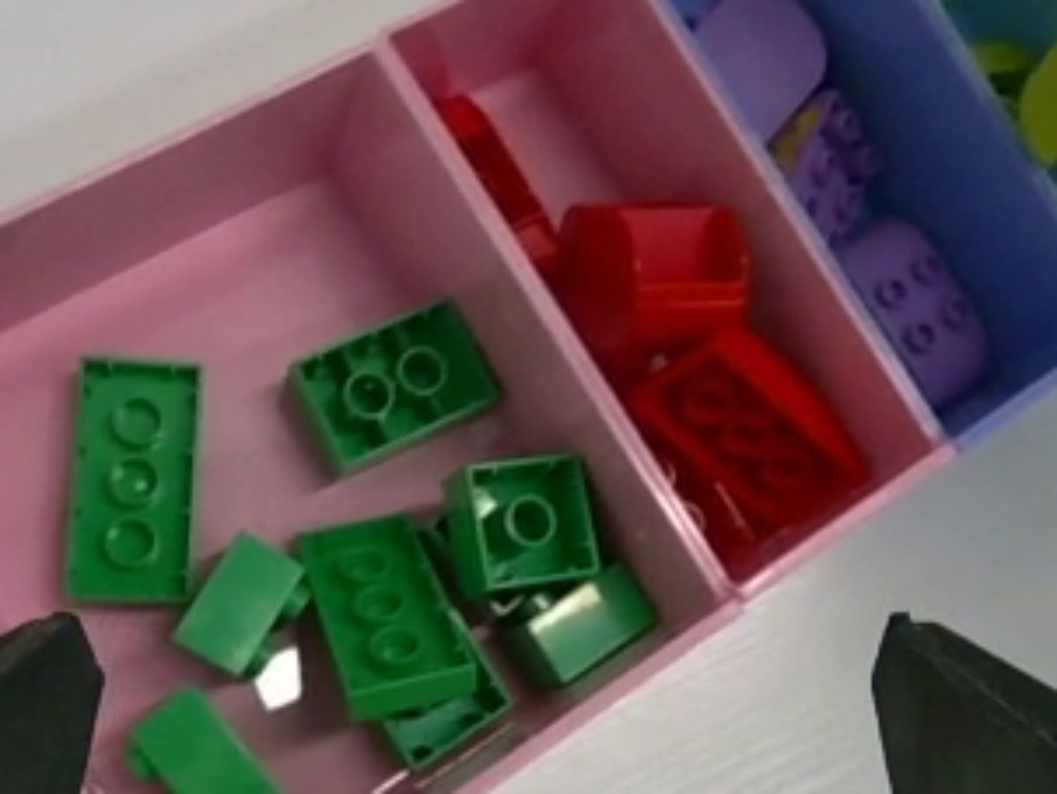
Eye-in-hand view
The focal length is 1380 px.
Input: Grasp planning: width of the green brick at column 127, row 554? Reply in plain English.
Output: The green brick at column 127, row 554 is approximately 3 centimeters in width.
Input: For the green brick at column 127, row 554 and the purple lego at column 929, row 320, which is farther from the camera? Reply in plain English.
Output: Checking the green brick at column 127, row 554 against the purple lego at column 929, row 320, the farther from the camera turns out to be the purple lego.
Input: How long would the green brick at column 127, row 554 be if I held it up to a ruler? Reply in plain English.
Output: Judging from the image, the green brick at column 127, row 554 is about 6 centimeters long.
